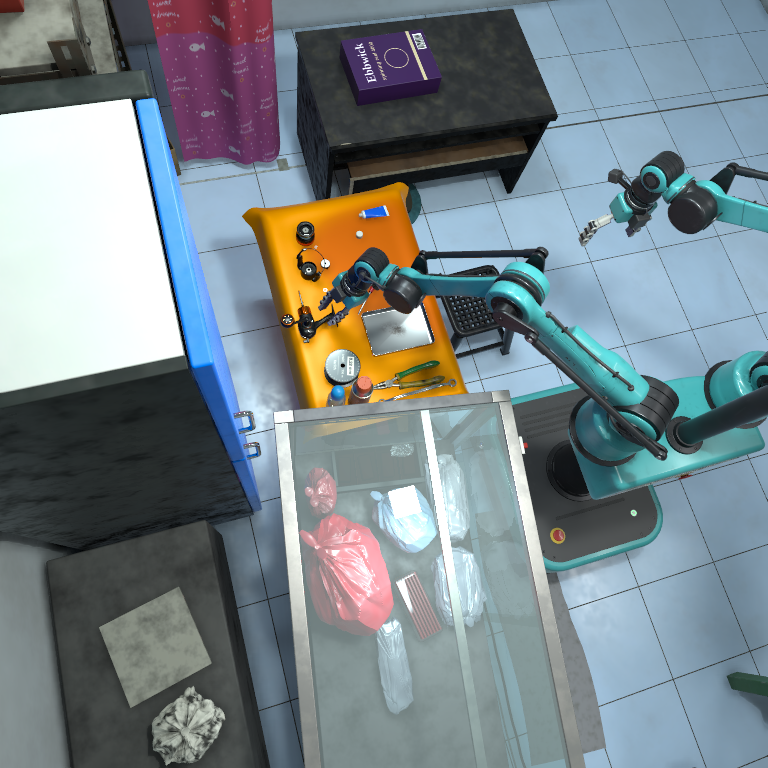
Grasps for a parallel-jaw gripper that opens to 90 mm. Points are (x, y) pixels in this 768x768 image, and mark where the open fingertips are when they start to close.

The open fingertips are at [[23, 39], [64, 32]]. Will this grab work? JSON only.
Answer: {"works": false, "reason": "misses"}

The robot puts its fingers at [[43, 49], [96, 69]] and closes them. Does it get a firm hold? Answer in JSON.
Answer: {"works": true}

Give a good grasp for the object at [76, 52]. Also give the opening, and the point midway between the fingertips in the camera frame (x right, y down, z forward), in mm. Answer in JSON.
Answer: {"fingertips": [[49, 63], [90, 55]], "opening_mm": 52, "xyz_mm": [-417, -432, 860]}

